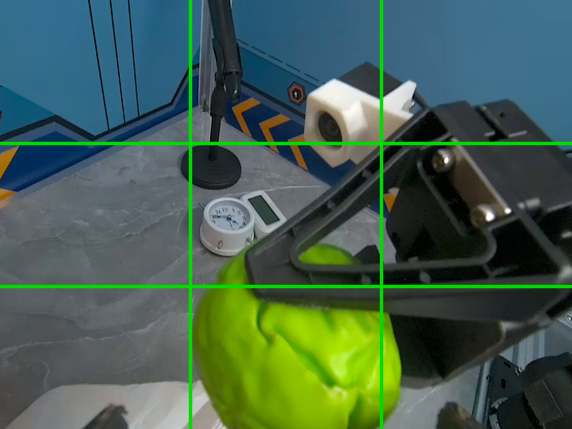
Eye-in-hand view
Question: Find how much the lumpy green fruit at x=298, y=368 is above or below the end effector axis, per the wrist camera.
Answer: Measured in the wrist cam image, the lumpy green fruit at x=298, y=368's vertical distance from the end effector's aim line is 0.018 m up.

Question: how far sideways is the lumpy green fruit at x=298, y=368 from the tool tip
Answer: Laterally, the lumpy green fruit at x=298, y=368 lies away from the gripper tips by 0.005 m to the right.

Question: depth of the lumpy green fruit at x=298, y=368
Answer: In camera coordinates, the lumpy green fruit at x=298, y=368 has a depth of 0.088 m.

